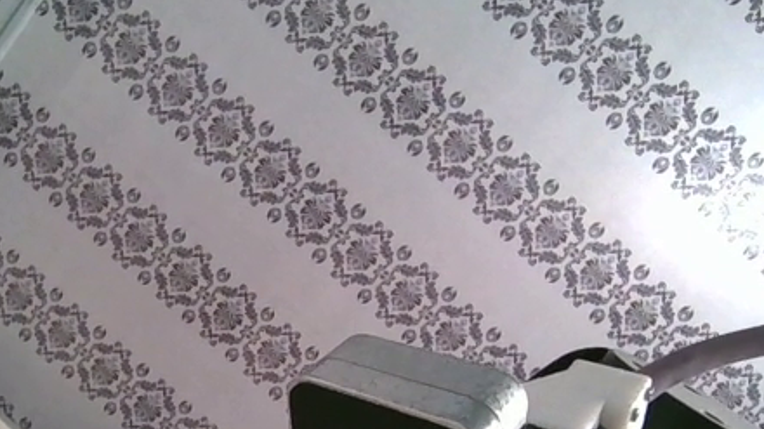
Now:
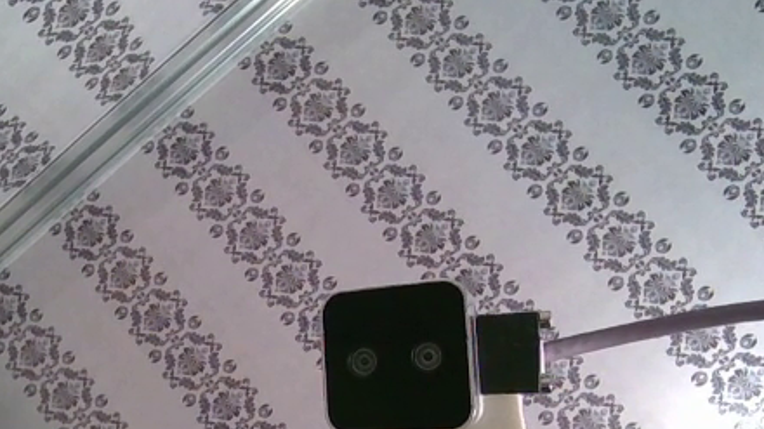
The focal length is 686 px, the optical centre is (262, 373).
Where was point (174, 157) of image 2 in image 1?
[73, 14]
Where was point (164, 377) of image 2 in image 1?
[114, 259]
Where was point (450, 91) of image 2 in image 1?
out of view
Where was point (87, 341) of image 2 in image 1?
[27, 235]
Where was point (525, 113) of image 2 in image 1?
out of view
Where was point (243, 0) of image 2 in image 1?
out of view
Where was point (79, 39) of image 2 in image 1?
out of view
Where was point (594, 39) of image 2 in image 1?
out of view
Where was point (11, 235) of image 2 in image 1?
out of view
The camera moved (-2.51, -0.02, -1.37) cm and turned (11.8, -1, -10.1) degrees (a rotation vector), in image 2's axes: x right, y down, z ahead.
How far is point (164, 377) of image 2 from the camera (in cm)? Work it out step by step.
In image 1: (114, 259)
Lens distortion: small
Without the rotation = (114, 259) rotated by (-11.8, 1, 10.1) degrees = (138, 378)
Disparity in x = 138 − 164 = -26 px
Pixels from centre = 138 − 262 = -124 px
Depth = (focal length × move right − pixels from centre × move ahead) ÷ disparity = (686 × (-2.51) − (-124) × (-1.37)) ÷ (-26) = (-1721.86 − 169.88) ÷ (-26) = -1891.74 ÷ (-26) = 72.8 cm
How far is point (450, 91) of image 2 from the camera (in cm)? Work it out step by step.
In image 1: out of view, so can't triangulate
Estimated depth ≈ 68.5 cm
